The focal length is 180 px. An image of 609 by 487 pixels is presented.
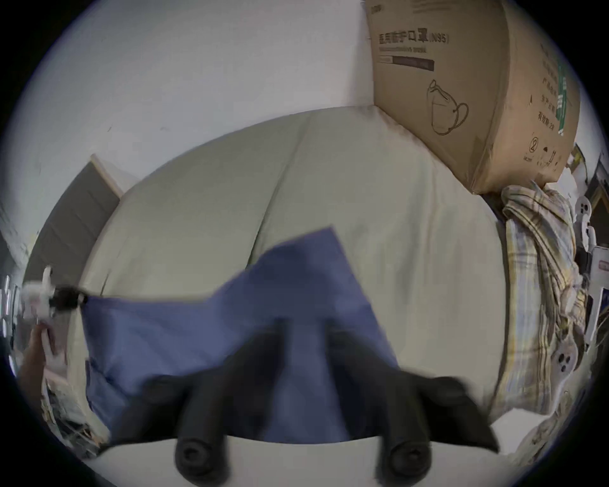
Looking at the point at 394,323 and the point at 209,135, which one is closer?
the point at 394,323

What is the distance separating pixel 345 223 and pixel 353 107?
2.041ft

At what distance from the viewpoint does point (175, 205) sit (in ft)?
1.235

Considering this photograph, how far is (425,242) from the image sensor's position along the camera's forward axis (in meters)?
0.198

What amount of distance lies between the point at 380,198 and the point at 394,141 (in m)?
0.224

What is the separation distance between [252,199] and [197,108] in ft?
2.095

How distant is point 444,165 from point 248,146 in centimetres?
51.7

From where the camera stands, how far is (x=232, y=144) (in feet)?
1.733

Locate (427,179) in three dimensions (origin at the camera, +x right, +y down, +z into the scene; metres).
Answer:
(0.220, -0.115, 0.261)

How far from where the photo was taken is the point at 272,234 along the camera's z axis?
25.3 cm

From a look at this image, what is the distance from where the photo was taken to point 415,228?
8.39 inches

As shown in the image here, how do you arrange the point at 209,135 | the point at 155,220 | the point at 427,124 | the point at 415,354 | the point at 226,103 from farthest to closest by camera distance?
the point at 209,135 > the point at 226,103 > the point at 155,220 > the point at 427,124 > the point at 415,354

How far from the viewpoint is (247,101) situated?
0.547 m

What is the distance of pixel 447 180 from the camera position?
0.830 ft

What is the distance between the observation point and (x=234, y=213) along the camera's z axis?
11.79 inches

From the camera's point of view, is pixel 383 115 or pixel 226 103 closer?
pixel 383 115

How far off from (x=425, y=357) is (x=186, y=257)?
14.18 inches

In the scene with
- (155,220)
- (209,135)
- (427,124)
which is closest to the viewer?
(427,124)

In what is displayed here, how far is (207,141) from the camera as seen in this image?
65.3cm

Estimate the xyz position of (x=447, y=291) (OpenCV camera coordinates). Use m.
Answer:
(0.164, 0.054, 0.159)

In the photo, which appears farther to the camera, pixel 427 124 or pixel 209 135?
pixel 209 135

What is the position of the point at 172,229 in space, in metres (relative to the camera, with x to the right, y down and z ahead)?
(-0.288, -0.032, 0.323)

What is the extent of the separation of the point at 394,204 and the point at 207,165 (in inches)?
20.63
